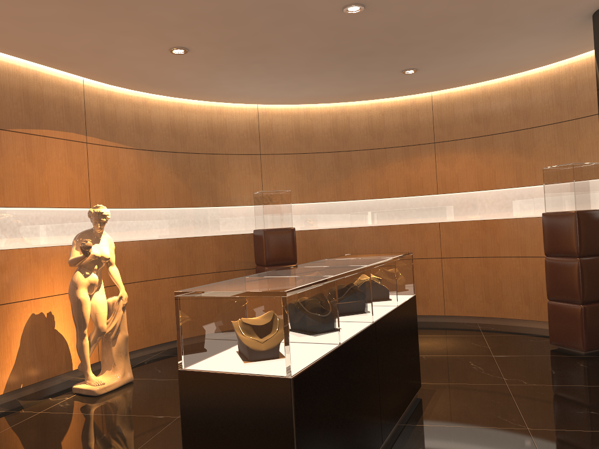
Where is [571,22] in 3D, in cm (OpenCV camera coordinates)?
(261, -194, 499)

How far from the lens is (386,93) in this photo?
7.34m

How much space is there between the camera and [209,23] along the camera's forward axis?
4.51m

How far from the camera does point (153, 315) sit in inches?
260

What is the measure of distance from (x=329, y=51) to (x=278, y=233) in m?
2.44

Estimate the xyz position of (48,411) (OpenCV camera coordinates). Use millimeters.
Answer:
(-2209, 1652, 4572)

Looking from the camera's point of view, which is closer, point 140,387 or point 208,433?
point 208,433

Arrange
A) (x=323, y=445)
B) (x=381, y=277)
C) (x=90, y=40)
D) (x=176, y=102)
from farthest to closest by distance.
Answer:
(x=176, y=102) → (x=90, y=40) → (x=381, y=277) → (x=323, y=445)

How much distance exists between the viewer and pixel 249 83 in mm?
6438

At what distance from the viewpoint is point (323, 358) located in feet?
8.35

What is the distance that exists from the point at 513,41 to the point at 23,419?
19.4ft

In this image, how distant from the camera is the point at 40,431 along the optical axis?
13.5 feet

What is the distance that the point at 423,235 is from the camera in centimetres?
757

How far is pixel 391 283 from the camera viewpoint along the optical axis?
3.80 m

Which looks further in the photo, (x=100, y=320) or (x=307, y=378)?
(x=100, y=320)

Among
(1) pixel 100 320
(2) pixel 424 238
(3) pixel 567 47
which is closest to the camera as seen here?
(1) pixel 100 320

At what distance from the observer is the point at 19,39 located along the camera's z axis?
461 cm

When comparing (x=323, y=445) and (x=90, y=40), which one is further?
(x=90, y=40)

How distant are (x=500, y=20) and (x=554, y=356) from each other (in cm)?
341

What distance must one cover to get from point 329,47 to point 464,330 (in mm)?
4075

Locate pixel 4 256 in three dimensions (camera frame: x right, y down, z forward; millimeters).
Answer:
(-2798, 308, 4929)

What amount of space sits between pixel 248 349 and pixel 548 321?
15.1 feet

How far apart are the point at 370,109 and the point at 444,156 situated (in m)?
1.31
